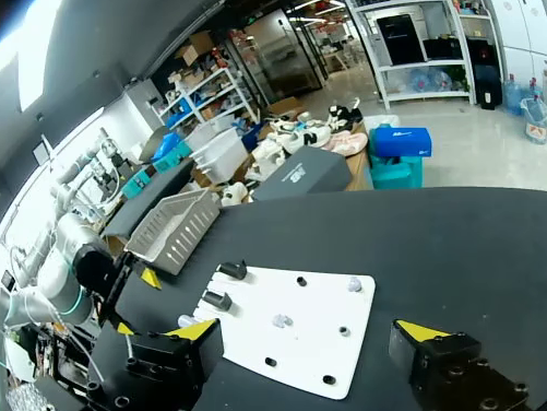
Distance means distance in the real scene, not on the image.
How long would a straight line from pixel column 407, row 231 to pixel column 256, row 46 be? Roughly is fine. Around 160 in.
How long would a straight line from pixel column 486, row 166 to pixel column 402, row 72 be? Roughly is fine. Around 71 in.
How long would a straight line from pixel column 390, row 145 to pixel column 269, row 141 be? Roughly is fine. Around 30 in.
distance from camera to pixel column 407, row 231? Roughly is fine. Around 11 in.
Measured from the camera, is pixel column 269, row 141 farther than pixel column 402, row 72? No.
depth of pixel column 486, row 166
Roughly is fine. Around 45 in.
